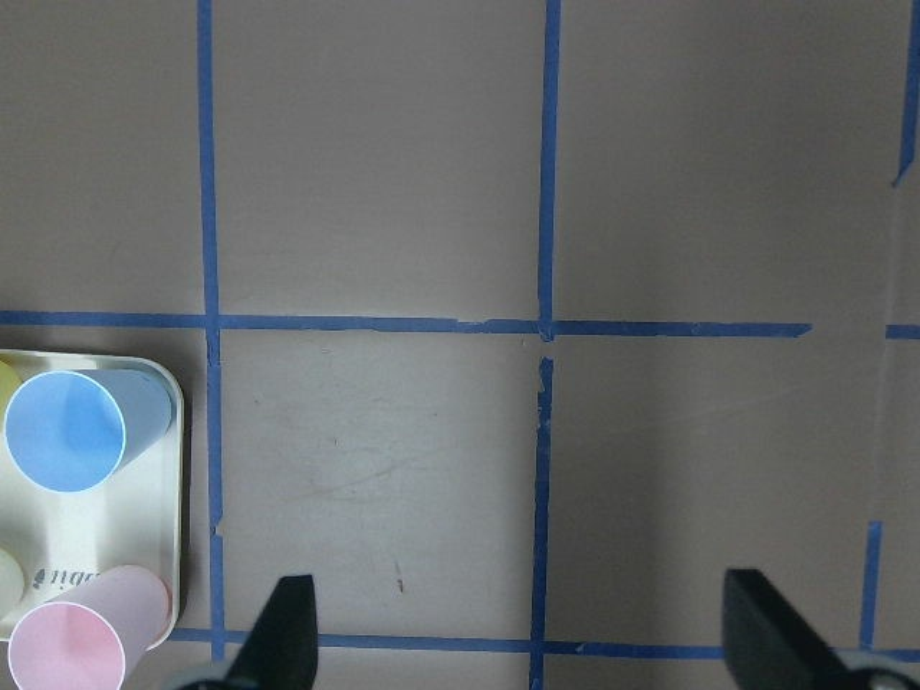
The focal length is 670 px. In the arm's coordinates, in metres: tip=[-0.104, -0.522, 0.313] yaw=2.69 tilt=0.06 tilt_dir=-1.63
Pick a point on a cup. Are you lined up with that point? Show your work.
Cup: at (81, 640)
Where the gripper would land: (496, 403)
Gap right in the picture ≈ -0.294 m
Gap up in the picture ≈ -0.158 m
Picture right, in the arm's axes = (cos(yaw), sin(yaw)) = (cos(2.69), sin(2.69)) = (-0.900, 0.436)
Picture up, in the arm's axes = (-sin(yaw), cos(yaw)) = (-0.436, -0.900)
Move = gap right · picture right + gap up · picture up = -0.294 · (-0.900, 0.436) + (-0.158) · (-0.436, -0.900) = (0.333, 0.014) m
Goal = tip + move = (-0.104, -0.522) + (0.333, 0.014) = (0.229, -0.508) m
Length of the move = √(0.333² + 0.014²) = 0.333 m
Lined up (within 0.02 m)? 0.333 ≥ 0.02, so no
